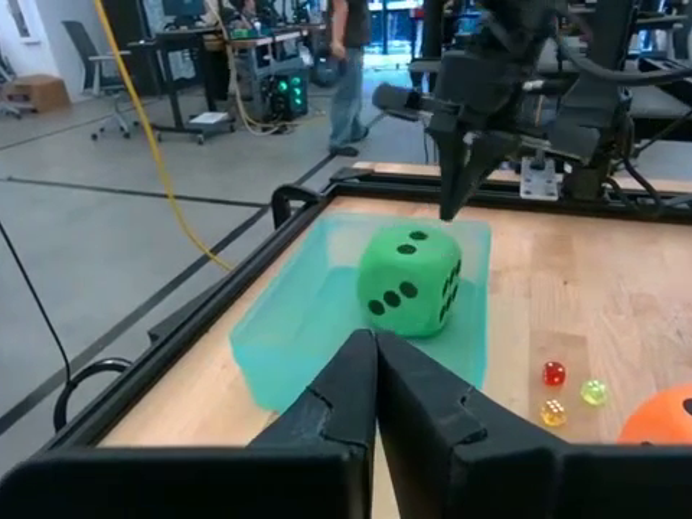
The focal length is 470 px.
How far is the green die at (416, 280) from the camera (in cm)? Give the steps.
Physical size ≈ 9.1 cm
Edge pixels: (359, 272), (458, 286)
Size in pixels = √((458 − 359)² + (286 − 272)²) = 100 px
Depth = focal length × physical size ÷ size in pixels = 470 × 9.1 ÷ 100 = 42.8 cm
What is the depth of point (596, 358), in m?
0.397
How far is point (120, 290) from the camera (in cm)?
210.6
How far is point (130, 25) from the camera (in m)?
4.211
